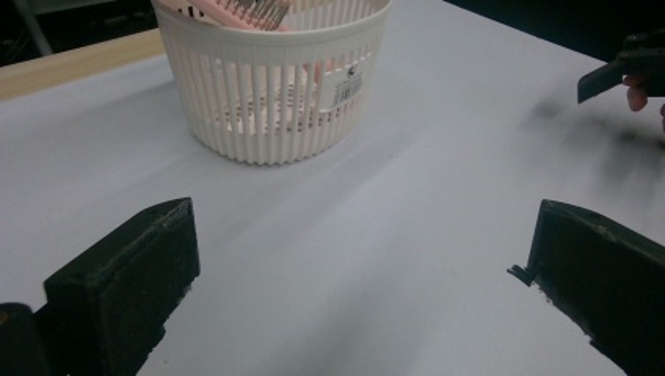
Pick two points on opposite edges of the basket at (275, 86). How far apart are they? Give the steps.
True size ≈ 13.1 cm
Opposite edges: (176, 82), (369, 82)
Apparent size = 369 - 176 = 193 px
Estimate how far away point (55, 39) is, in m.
1.540
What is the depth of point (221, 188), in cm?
23.1
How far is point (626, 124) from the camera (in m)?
0.359
